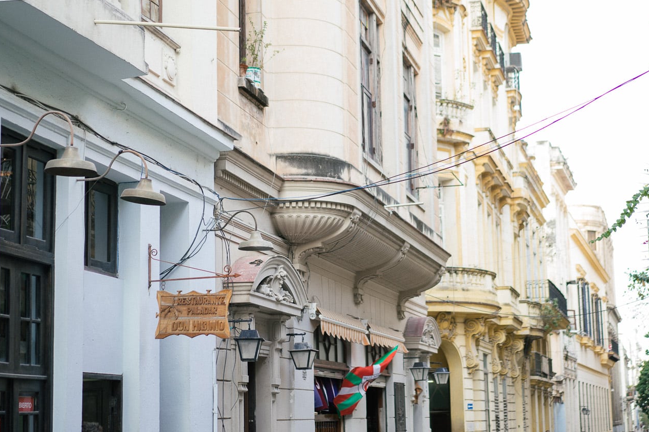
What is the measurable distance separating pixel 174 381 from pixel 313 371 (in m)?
4.38

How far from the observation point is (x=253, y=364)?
14.3 metres

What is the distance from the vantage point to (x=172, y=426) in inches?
464

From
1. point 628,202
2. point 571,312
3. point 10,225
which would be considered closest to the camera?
point 10,225

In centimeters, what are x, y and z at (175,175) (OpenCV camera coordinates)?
(-163, -44, 1187)

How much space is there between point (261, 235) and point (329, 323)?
11.1ft

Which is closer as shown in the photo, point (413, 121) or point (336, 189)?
point (336, 189)

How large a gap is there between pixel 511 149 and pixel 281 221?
25.4 m

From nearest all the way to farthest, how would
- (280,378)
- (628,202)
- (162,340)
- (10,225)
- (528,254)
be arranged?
(10,225)
(162,340)
(280,378)
(628,202)
(528,254)

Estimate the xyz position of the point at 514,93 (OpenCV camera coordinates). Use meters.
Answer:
(7.33, -4.74, 41.44)

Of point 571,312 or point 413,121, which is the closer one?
point 413,121

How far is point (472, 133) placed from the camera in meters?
30.7

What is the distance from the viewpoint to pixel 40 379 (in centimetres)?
936

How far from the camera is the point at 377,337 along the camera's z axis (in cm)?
1821

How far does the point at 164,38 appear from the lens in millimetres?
11827

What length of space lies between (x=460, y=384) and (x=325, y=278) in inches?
613

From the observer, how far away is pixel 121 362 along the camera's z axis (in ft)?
36.0

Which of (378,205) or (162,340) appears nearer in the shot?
(162,340)

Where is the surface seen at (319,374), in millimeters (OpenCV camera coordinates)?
(-81, 2394, 16375)

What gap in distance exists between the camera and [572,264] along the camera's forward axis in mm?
64149

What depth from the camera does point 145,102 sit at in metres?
10.9

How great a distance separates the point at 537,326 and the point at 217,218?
27.1 meters

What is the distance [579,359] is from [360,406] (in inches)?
1974
